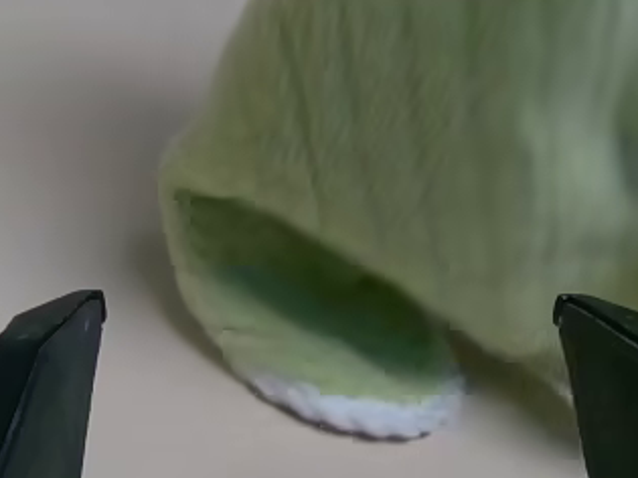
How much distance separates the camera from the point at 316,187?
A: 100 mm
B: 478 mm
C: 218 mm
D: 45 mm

C

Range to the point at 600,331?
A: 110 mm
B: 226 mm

A

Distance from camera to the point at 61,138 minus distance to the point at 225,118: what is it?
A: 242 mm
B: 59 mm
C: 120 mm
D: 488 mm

C

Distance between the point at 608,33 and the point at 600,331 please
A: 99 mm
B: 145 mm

A

